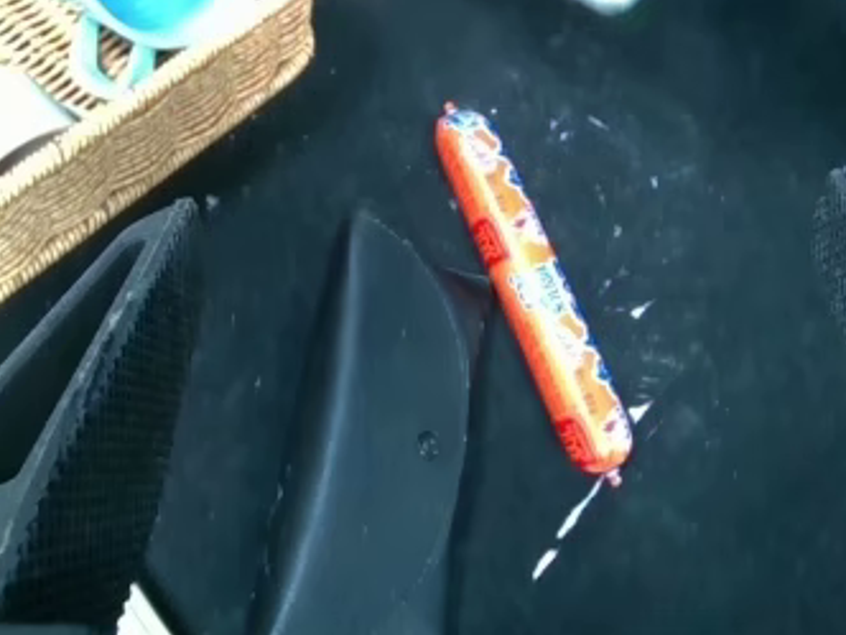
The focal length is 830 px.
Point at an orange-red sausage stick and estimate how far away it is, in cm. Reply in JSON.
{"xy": [518, 256], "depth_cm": 34.0}
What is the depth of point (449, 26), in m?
0.408
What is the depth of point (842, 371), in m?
0.374
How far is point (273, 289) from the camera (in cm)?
34.0
